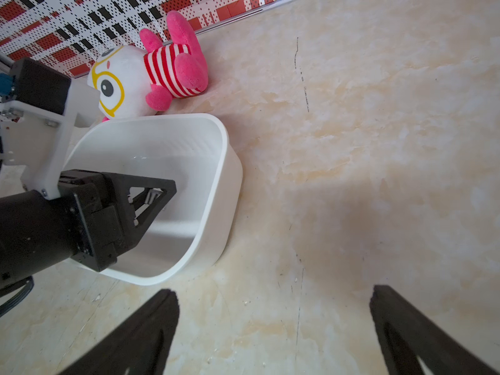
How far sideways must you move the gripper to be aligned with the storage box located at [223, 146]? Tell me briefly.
4.8cm left.

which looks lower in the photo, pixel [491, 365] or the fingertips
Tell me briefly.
Pixel [491, 365] is lower in the photo.

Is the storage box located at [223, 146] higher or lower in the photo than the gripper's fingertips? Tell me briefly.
In the photo, the storage box located at [223, 146] appears higher than the gripper's fingertips.

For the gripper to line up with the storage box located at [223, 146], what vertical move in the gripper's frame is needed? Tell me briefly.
I'd say 2.8cm up.

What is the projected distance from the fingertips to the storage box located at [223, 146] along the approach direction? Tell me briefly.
13.7cm forward.

